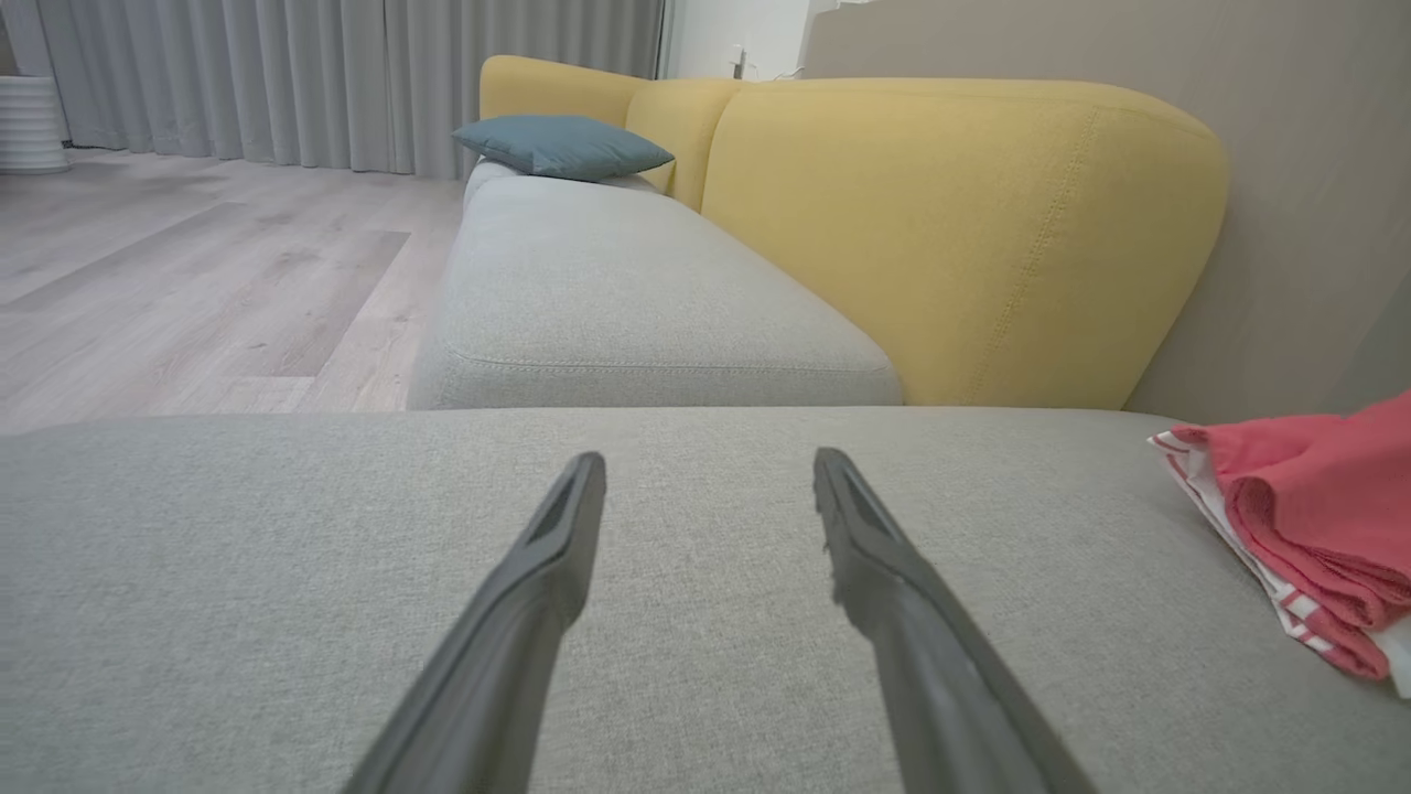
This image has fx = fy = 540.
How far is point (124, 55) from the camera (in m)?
2.45
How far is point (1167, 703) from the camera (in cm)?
21.7
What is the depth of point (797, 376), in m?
0.61
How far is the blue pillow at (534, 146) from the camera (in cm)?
159.8
